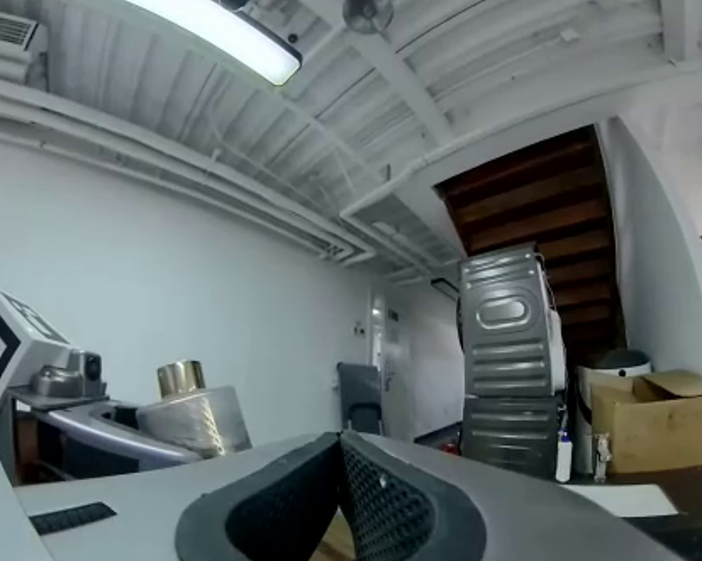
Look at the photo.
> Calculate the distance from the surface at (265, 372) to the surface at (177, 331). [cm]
Best guess: 75.7cm.
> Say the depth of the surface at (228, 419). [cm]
12.8cm or so.
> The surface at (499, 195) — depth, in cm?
The depth is 190.0cm.
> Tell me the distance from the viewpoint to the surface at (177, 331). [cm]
149.7cm or so.
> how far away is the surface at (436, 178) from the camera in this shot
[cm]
179.7cm or so.
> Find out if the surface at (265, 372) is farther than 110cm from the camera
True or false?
true
